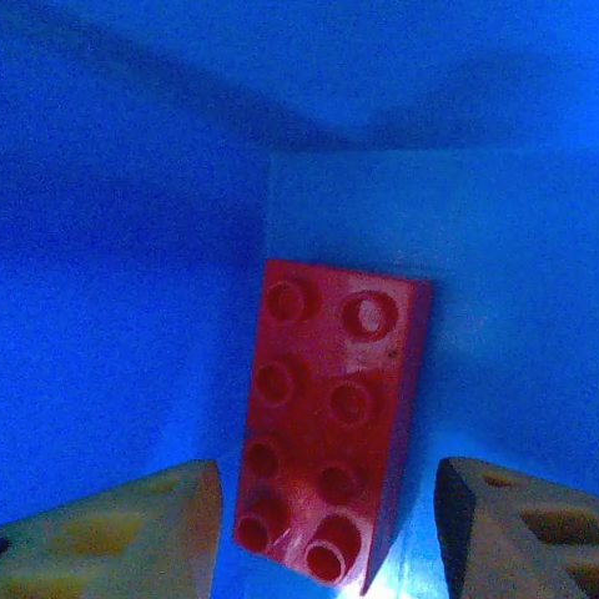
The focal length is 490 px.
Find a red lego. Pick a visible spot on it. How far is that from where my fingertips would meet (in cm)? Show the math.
Where the fingertips would meet: pixel (328, 486), depth ≈ 9.3 cm
Red lego: pixel (333, 418), depth ≈ 9.5 cm
Forward = object depth - fingertip depth = 9.5 - 9.3 = 0.2 cm
Right of the fingertips ≈ 0.1 cm
Down from the fingertips ≈ -1.2 cm
Straight-line distance = √(forward² + right² + down²) = √(0.2² + 0.1² + (-1.2)²) = 1.2 cm
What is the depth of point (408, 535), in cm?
11.6
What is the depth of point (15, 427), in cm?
7.5
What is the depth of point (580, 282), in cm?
9.8
